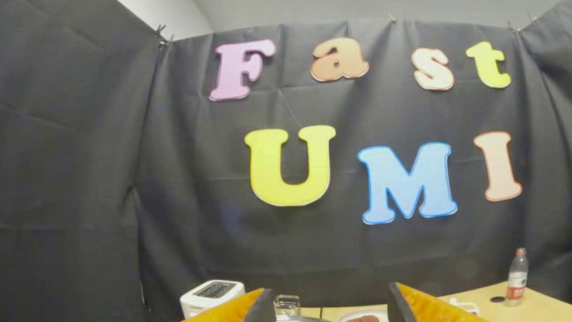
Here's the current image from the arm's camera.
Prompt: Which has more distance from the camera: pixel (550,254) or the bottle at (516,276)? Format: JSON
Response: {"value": "pixel (550,254)"}

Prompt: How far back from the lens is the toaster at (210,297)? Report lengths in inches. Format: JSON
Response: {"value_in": 26.6}

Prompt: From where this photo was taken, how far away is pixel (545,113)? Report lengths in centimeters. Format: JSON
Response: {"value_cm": 83.4}

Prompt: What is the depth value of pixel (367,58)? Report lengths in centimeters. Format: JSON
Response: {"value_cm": 112.3}

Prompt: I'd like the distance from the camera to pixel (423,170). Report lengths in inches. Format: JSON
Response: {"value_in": 38.3}

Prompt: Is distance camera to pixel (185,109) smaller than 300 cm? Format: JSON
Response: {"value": true}

